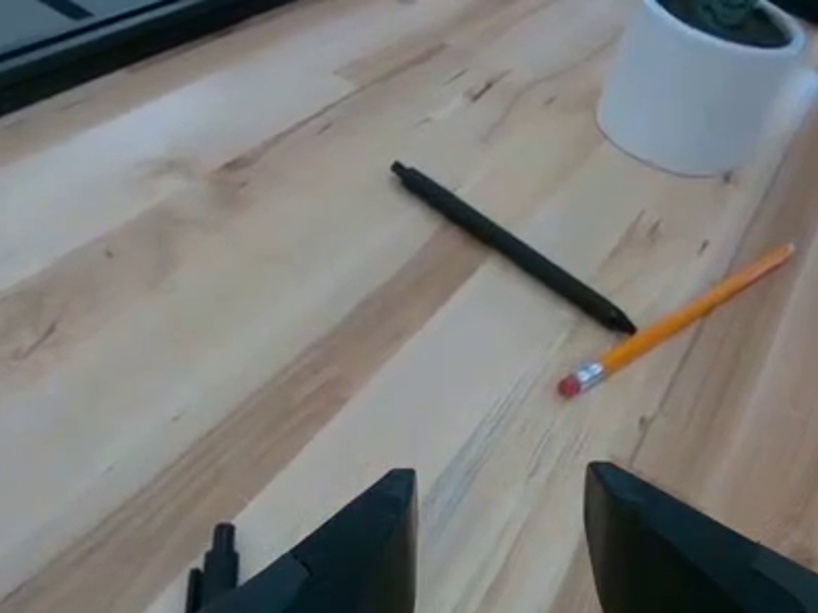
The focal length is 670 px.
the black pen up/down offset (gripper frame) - up by 0.5 cm
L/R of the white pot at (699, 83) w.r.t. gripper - right
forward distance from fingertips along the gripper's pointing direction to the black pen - 22.1 cm
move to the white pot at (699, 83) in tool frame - right by 12.9 cm, up by 8.3 cm and forward by 29.2 cm
